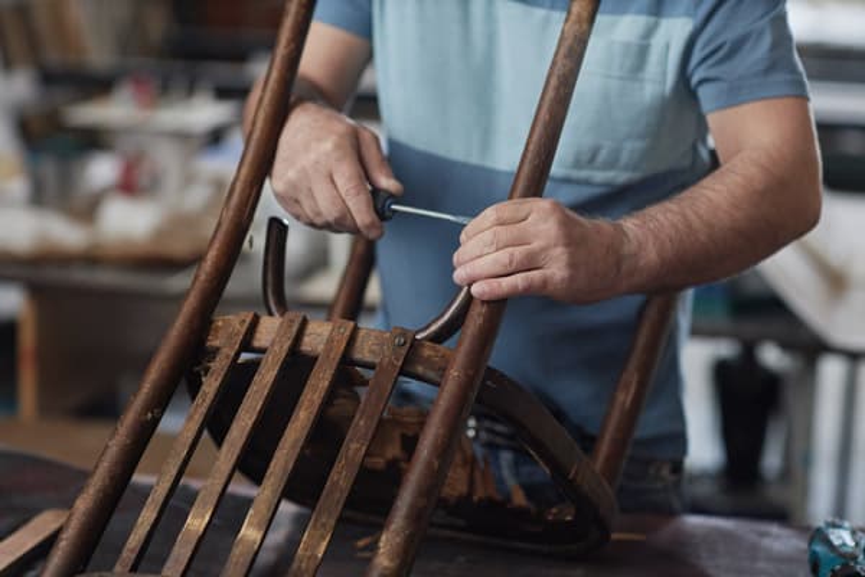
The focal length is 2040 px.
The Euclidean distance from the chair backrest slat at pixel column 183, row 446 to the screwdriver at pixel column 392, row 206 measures 0.3m.
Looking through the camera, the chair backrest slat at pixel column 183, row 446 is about 1.8m away.
